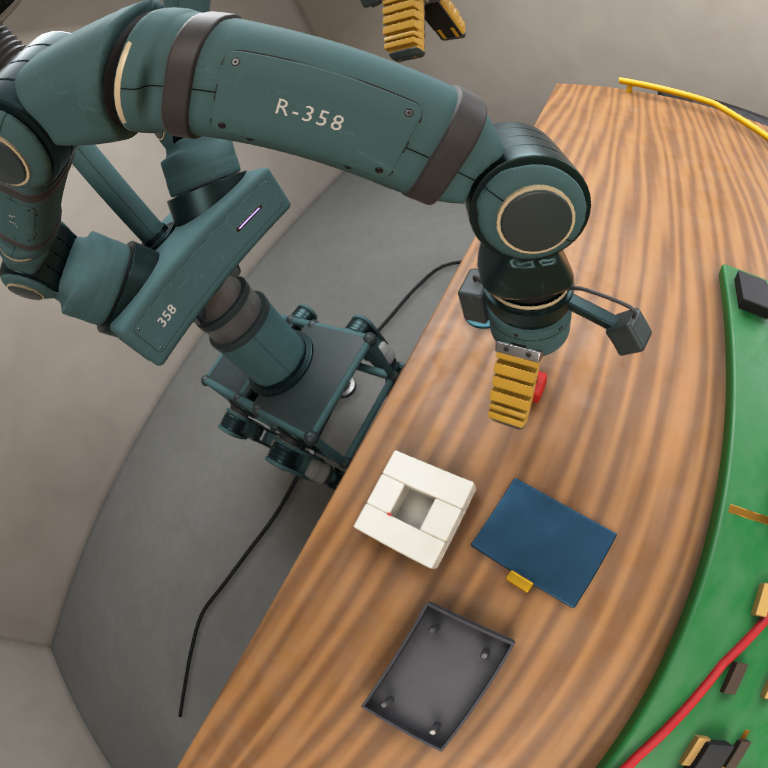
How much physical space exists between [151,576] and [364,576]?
1.60 metres

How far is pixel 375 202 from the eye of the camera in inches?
82.78

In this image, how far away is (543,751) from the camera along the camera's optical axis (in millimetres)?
175

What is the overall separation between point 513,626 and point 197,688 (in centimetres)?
149.5

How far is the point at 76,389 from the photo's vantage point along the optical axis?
1.42 metres

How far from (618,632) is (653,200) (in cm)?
64.0

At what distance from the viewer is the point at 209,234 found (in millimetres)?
482

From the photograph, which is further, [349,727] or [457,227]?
[457,227]

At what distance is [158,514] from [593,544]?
182.4 centimetres

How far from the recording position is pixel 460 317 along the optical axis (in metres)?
0.45

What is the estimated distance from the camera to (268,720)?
26.1 centimetres

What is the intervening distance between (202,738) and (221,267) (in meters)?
0.71

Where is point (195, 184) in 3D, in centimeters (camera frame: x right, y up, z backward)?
(-32.1, 34.0, -48.3)

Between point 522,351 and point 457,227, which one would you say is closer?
point 522,351

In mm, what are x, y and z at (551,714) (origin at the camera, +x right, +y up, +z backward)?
(150, -296, -196)

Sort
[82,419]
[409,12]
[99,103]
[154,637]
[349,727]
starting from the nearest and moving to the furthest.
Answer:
[99,103] → [409,12] → [349,727] → [154,637] → [82,419]

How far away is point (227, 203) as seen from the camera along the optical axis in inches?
19.31

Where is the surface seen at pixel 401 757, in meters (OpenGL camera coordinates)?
(0.017, -0.364, -0.210)

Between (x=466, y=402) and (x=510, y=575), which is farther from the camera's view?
(x=466, y=402)

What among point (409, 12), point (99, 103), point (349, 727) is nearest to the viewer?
point (99, 103)

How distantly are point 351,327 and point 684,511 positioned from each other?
84.4 cm

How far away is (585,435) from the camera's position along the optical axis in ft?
1.05

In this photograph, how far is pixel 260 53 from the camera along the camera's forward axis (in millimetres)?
100
